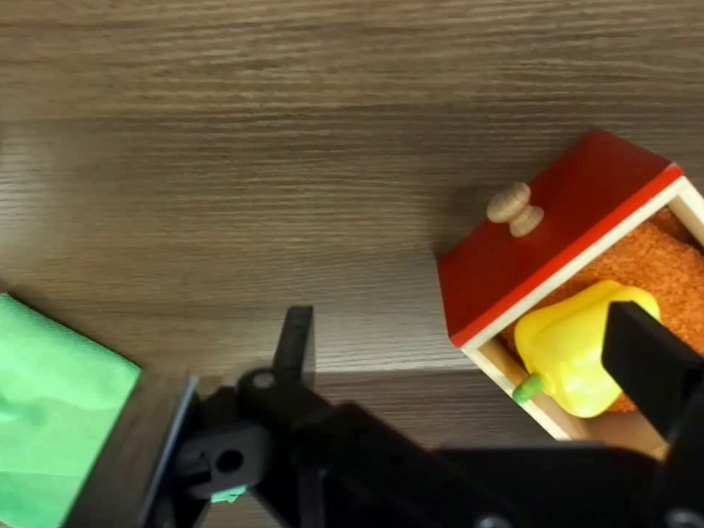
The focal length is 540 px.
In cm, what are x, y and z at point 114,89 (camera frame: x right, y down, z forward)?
(-12.3, -9.0, 28.5)

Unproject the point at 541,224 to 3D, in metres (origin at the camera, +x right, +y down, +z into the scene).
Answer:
(0.089, -0.018, 0.250)

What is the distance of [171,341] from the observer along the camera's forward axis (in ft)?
1.160

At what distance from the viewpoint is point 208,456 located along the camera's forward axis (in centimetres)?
11.2

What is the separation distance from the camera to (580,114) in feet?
0.920

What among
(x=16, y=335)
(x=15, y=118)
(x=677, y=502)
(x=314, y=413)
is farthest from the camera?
(x=16, y=335)

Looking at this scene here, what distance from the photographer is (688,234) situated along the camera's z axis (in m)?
0.251

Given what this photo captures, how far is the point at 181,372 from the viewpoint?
364 mm

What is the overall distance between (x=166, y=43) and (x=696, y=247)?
27.9cm

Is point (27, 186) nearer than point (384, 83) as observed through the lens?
No

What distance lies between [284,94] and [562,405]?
20.7 centimetres

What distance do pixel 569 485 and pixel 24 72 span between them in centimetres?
31.3

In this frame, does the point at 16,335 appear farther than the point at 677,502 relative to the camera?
Yes

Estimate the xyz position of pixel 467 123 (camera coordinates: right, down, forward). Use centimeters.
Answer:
(6.2, -7.5, 28.5)

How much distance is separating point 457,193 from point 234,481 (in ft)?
0.730

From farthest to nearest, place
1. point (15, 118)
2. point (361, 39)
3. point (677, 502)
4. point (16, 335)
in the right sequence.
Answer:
point (16, 335)
point (15, 118)
point (361, 39)
point (677, 502)

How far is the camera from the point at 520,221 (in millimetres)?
255

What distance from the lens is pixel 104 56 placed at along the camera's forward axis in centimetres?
27.8

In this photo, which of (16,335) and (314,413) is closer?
(314,413)

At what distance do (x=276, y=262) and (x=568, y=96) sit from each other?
187 millimetres

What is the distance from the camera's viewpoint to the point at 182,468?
100mm

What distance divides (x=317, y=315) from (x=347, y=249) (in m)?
0.050

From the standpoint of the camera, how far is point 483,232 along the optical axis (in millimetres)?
299
